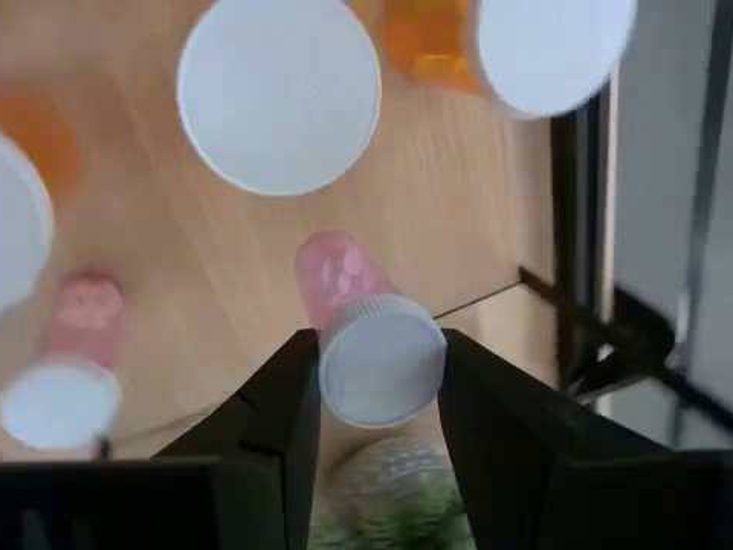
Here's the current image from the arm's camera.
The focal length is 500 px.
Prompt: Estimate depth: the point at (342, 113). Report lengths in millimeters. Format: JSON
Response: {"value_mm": 110}

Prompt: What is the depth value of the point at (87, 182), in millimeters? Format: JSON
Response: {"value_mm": 158}

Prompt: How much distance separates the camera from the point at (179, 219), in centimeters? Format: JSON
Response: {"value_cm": 17.4}

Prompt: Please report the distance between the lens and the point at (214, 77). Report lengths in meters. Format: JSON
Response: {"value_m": 0.098}

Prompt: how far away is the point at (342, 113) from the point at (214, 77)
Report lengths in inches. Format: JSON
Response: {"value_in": 1.1}

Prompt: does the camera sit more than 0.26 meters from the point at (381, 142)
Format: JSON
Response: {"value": false}

